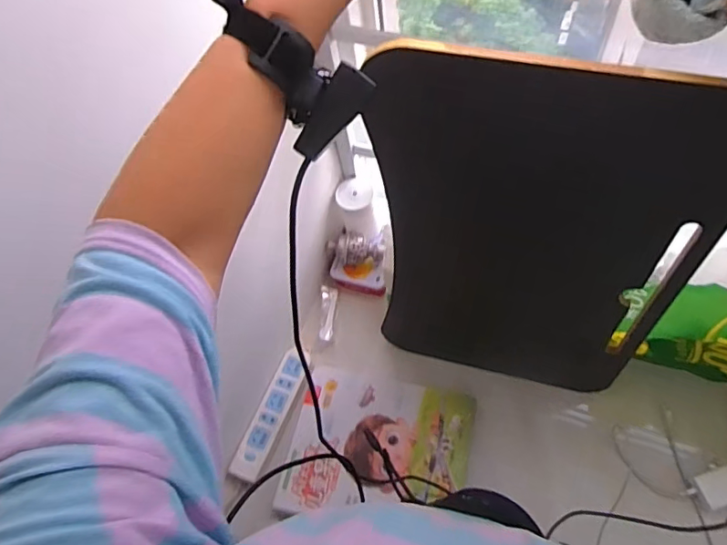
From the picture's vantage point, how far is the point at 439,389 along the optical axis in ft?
2.902

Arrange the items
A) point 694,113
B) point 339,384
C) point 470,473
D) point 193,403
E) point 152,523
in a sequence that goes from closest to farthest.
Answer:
point 152,523 → point 193,403 → point 694,113 → point 470,473 → point 339,384

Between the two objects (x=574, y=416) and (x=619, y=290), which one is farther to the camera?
(x=574, y=416)

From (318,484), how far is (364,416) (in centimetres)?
12.9

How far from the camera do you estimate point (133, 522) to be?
223 mm

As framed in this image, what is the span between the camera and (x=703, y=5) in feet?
1.234

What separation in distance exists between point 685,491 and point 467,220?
1.892ft

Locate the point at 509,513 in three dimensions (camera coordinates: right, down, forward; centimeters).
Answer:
(17.7, 29.2, 60.8)

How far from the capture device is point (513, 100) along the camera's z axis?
1.862 ft

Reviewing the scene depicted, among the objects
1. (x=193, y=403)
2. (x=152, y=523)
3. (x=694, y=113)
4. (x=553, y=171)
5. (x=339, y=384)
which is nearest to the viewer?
(x=152, y=523)

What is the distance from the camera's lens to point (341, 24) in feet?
2.312

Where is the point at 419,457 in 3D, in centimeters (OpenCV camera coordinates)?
(9.2, 30.5, 83.6)

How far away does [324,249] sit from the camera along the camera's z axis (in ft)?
3.177

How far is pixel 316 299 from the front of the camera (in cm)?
99.9

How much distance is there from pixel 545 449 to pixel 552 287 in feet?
1.064

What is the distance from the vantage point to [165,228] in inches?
11.98

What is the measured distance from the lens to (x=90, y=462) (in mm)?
225

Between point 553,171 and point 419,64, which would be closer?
point 419,64

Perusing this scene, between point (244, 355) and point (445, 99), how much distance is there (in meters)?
0.553

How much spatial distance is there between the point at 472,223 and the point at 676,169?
235 millimetres

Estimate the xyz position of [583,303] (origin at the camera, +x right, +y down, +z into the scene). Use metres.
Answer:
(0.293, 0.042, 0.661)

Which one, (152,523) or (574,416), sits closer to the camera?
(152,523)

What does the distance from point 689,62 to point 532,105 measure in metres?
0.252
